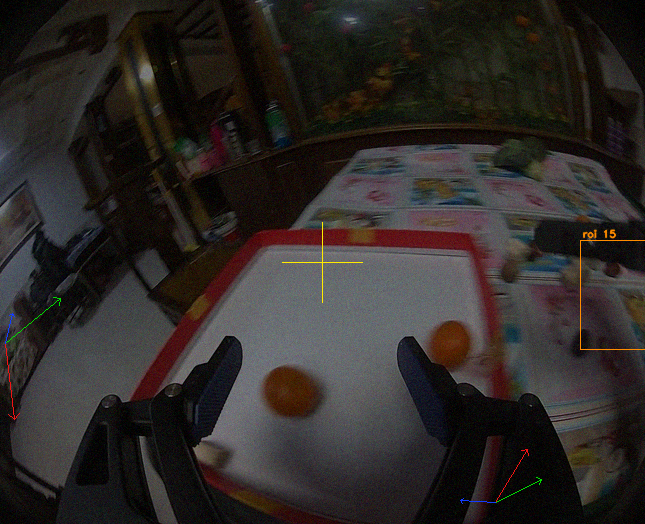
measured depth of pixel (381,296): 22.1 centimetres
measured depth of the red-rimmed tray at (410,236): 25.3 centimetres
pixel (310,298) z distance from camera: 23.9 centimetres
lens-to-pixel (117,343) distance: 150.0 centimetres
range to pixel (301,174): 145.8 centimetres
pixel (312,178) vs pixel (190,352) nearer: pixel (190,352)
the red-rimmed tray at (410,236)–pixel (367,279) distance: 7.0 centimetres
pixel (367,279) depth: 24.2 centimetres
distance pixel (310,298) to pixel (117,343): 217.2 centimetres
